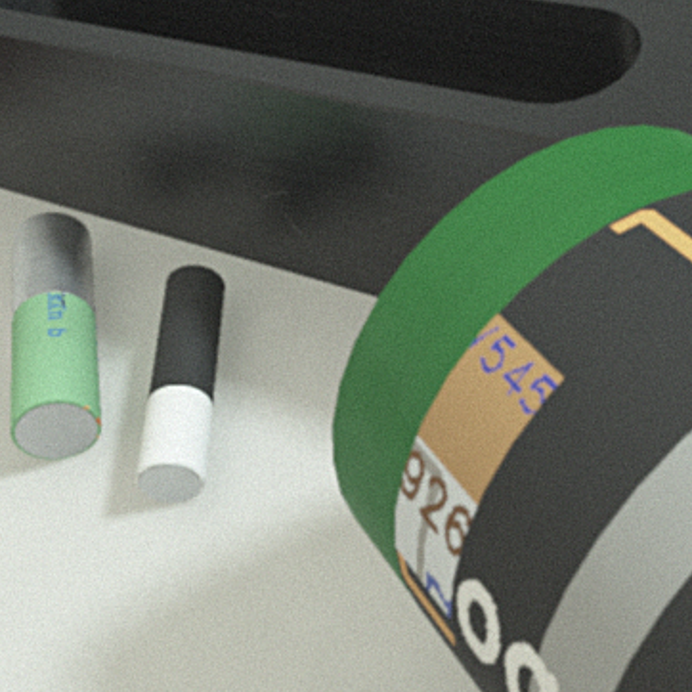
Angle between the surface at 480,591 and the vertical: 29°
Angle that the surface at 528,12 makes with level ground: 90°
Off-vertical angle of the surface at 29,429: 0°
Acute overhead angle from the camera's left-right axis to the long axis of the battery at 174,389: 90°
